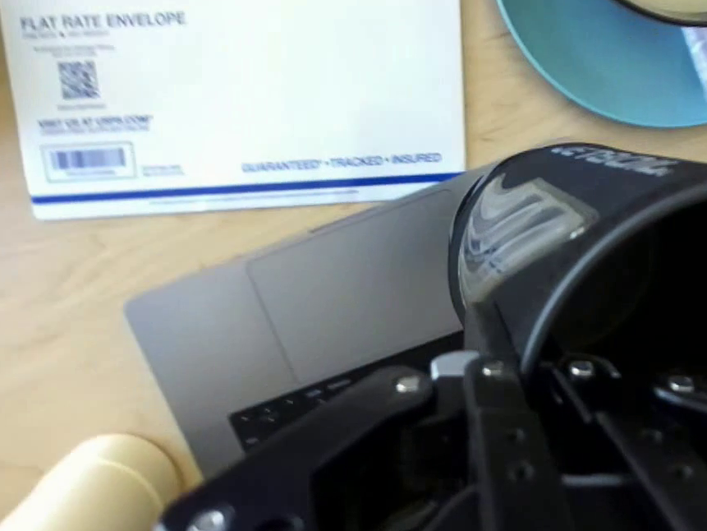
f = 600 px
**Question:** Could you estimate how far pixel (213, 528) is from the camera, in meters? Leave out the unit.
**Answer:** 0.08

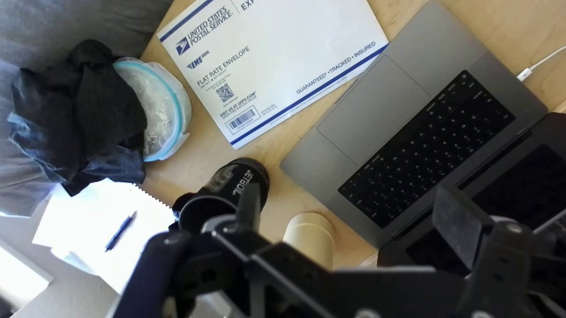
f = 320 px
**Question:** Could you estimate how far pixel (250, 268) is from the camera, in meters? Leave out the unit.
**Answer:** 0.10

